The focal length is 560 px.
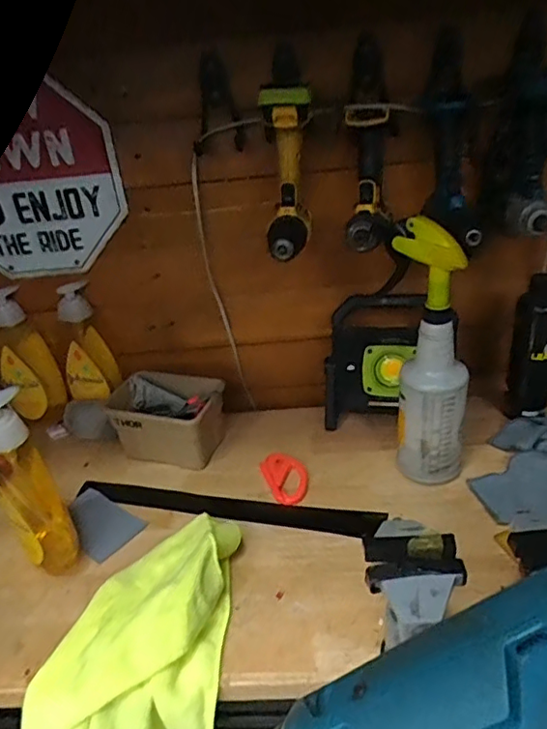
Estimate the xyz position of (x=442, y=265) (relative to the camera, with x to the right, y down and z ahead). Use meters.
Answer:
(0.186, -0.109, 0.621)

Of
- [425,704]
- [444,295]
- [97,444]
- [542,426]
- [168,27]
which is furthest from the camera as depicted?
[97,444]

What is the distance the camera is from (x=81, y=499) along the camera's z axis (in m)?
0.773

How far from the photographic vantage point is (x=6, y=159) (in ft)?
2.611

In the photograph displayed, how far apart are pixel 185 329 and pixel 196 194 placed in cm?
21.6

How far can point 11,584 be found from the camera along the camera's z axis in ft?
2.197

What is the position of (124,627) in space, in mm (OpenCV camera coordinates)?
(-150, 264, 565)

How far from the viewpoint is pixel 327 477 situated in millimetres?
778

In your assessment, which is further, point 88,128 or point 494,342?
point 494,342

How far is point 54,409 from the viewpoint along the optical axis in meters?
0.934

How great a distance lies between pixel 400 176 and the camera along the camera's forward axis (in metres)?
0.771

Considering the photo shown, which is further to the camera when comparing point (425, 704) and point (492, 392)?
point (492, 392)

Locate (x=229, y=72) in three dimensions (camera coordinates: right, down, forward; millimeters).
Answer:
(-57, -378, 732)

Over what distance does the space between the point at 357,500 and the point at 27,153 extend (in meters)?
0.659

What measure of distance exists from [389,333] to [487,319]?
0.166 metres

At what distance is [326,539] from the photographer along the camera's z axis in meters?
0.682

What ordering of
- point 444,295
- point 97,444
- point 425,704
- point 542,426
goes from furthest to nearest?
point 97,444
point 542,426
point 444,295
point 425,704

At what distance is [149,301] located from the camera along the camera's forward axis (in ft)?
2.939

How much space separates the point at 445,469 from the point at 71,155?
0.665 m

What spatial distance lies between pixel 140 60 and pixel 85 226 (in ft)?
0.799

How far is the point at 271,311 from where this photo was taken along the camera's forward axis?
908 millimetres

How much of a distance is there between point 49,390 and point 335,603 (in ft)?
1.875

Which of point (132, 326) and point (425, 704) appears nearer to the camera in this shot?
point (425, 704)
